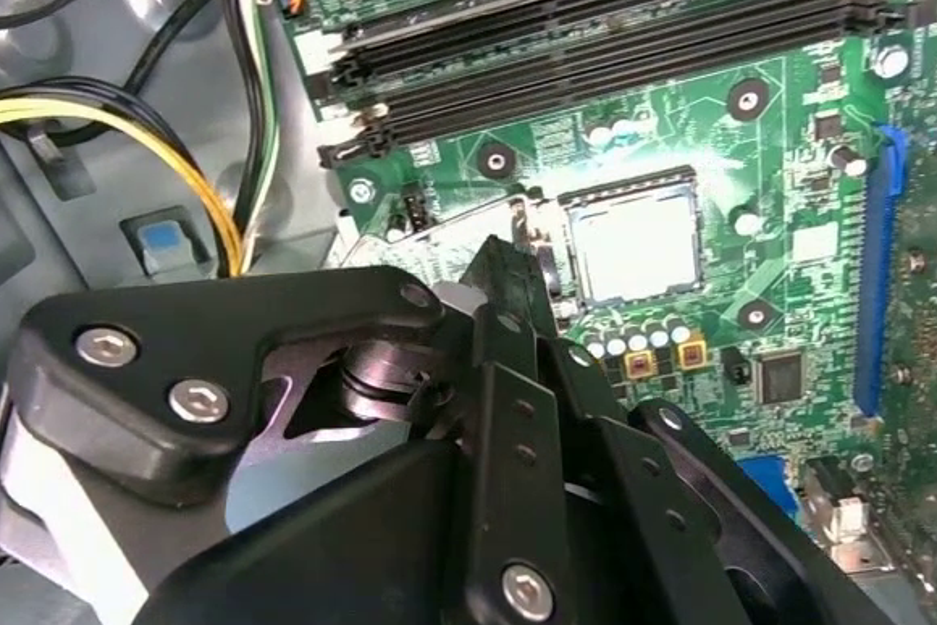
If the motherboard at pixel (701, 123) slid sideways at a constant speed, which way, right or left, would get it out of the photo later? left
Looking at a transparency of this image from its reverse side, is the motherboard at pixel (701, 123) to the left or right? left
